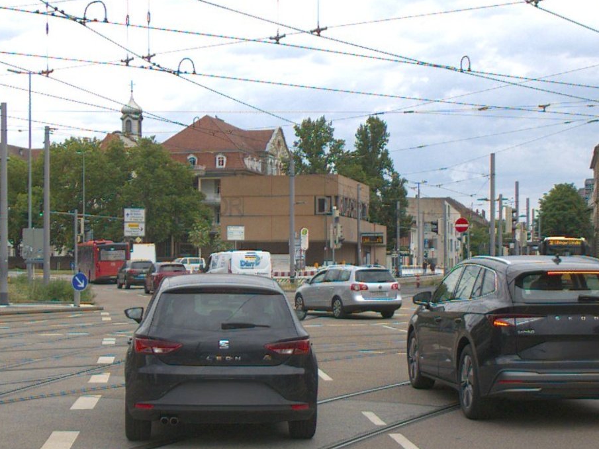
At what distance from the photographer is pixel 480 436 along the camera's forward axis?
963 cm

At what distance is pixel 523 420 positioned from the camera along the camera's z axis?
34.1ft

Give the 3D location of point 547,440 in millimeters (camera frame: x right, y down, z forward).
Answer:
(2158, 1802, 9349)

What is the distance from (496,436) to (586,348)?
120cm

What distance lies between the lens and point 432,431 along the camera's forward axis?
392 inches

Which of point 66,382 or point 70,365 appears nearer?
point 66,382

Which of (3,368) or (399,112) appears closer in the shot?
(3,368)

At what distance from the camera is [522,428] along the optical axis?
9.99 metres

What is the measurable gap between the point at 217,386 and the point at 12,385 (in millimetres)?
5828

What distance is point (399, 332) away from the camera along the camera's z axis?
954 inches

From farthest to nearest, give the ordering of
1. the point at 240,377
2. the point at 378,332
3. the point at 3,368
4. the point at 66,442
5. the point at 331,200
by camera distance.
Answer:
1. the point at 331,200
2. the point at 378,332
3. the point at 3,368
4. the point at 66,442
5. the point at 240,377

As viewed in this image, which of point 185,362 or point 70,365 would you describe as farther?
point 70,365

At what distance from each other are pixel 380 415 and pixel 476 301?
1.53 meters

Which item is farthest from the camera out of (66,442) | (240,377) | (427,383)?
(427,383)

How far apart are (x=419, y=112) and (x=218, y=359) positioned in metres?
24.1

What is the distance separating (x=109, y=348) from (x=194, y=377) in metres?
11.3

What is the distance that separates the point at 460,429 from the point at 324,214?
69279mm

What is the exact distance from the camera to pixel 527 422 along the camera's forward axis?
34.3ft

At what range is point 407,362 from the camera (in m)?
16.8

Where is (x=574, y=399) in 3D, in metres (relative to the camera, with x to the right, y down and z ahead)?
(2.61, 1.59, 10.21)

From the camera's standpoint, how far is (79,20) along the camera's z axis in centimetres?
1751

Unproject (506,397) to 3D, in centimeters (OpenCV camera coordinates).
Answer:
(195, 157, 1014)

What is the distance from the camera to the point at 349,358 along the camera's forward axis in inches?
693
